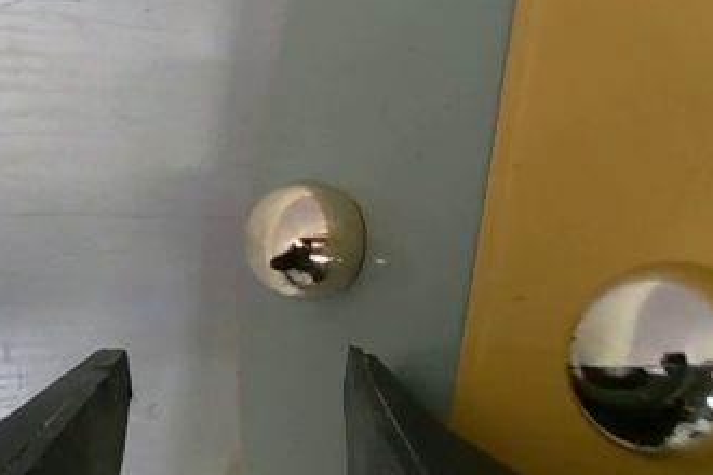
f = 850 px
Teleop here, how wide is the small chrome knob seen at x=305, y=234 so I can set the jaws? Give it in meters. About 0.021 metres.
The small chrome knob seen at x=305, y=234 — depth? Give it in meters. About 0.143 metres.
